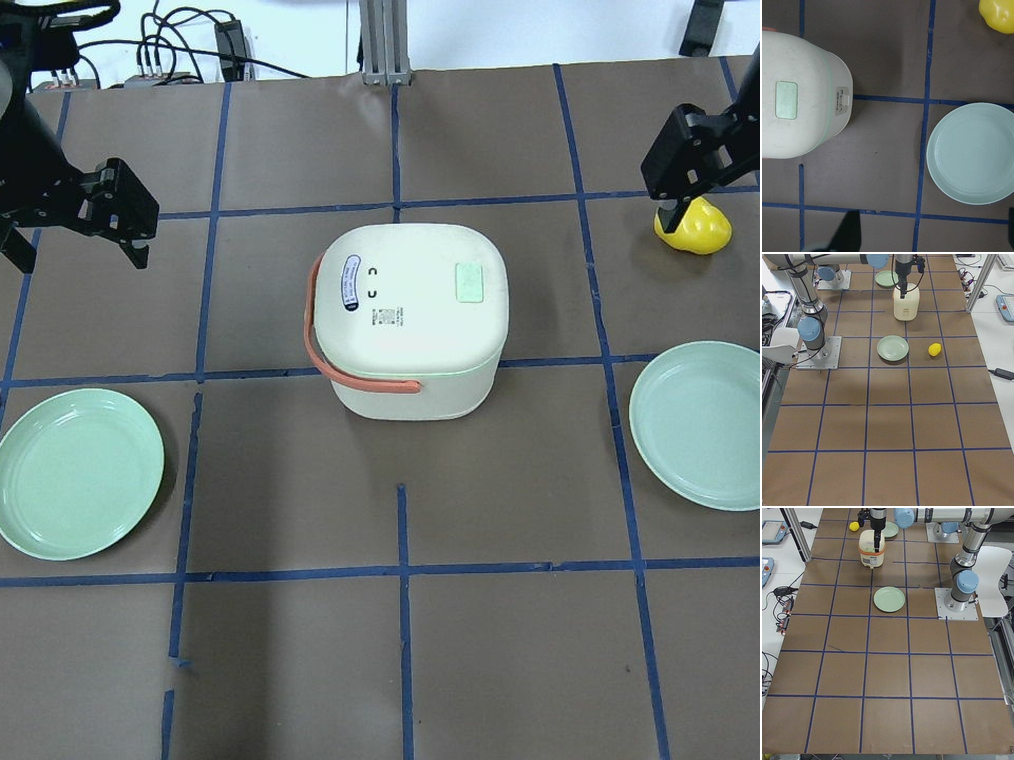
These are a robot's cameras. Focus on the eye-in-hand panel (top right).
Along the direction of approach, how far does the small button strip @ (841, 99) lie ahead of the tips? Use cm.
23.2 centimetres.

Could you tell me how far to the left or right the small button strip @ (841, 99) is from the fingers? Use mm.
Left: 128 millimetres.

